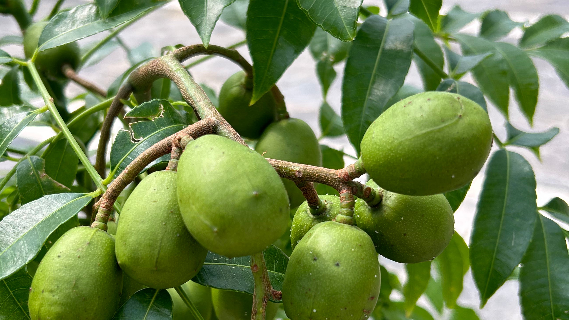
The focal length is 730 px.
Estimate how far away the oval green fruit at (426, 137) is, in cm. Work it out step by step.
Endpoints: (360, 143), (491, 143)
Real size ≈ 5.6 cm
Size in the image = 491 - 360 = 131 px
Distance from the camera = focal length × real size / size in the image = 730 × 5.6 / 131 = 31.2 cm
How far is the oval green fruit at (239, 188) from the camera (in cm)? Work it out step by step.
Endpoints: (227, 137), (228, 257)
Real size ≈ 4.9 cm
Size in the image = √((228 - 227)² + (257 - 137)²) = 120 px
Distance from the camera = focal length × real size / size in the image = 730 × 4.9 / 120 = 29.8 cm
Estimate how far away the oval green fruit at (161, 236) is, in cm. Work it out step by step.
Endpoints: (162, 170), (162, 288)
Real size ≈ 5.4 cm
Size in the image = 288 - 170 = 118 px
Distance from the camera = focal length × real size / size in the image = 730 × 5.4 / 118 = 33.4 cm
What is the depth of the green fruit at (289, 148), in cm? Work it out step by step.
Endpoints: (262, 133), (304, 199)
Real size ≈ 5.2 cm
Size in the image = √((304 - 262)² + (199 - 133)²) = 78 px
Distance from the camera = focal length × real size / size in the image = 730 × 5.2 / 78 = 48.7 cm
